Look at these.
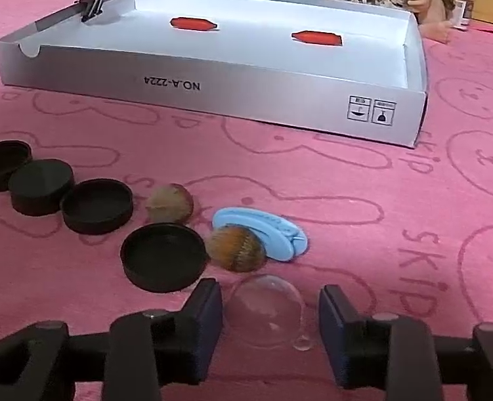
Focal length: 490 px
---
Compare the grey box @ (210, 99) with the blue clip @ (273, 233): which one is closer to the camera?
the blue clip
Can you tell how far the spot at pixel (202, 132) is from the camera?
about 0.284 m
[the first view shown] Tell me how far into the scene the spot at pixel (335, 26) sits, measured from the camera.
about 0.458 m
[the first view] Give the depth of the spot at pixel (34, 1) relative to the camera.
about 0.575 m
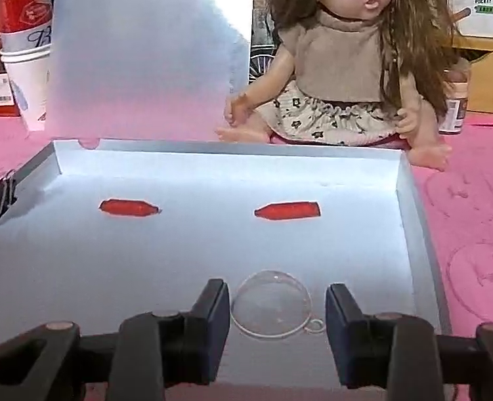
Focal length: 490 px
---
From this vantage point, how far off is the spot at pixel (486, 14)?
about 0.447 m
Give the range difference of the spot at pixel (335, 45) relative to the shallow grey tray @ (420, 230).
about 0.147 m
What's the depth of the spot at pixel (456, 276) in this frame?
about 0.284 m
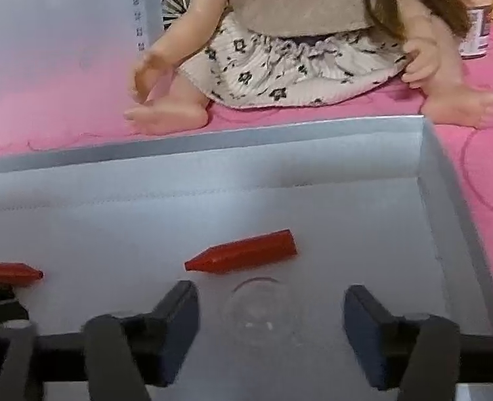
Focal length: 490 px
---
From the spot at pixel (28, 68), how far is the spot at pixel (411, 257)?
about 0.285 m
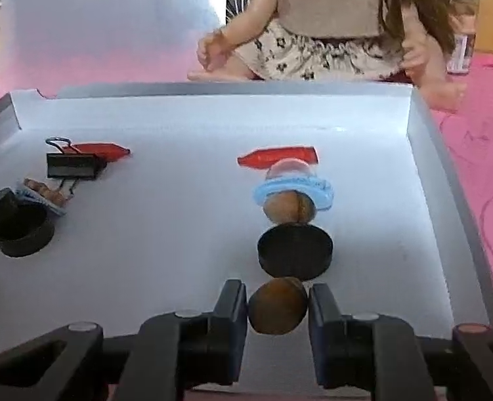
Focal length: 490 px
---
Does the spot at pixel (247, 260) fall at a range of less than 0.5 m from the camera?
yes
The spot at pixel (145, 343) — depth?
about 0.084 m
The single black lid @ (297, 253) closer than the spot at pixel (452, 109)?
yes
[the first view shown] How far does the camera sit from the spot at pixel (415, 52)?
about 0.347 m
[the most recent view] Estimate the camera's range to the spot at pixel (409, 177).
about 0.266 m
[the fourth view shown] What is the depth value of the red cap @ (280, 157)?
about 0.279 m
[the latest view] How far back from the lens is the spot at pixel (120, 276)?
about 0.218 m
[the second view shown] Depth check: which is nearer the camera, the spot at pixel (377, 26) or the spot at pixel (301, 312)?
the spot at pixel (301, 312)
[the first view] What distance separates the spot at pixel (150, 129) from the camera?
about 0.283 m
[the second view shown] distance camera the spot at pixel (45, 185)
about 0.397 m
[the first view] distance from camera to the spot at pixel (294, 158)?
about 0.265 m
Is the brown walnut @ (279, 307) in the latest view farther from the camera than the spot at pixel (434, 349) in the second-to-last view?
yes
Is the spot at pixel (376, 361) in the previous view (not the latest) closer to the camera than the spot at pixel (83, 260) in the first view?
yes
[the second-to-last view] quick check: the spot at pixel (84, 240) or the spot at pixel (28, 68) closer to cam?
the spot at pixel (84, 240)
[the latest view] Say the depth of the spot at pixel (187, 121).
about 0.326 m
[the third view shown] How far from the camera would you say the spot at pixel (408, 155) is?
about 0.216 m
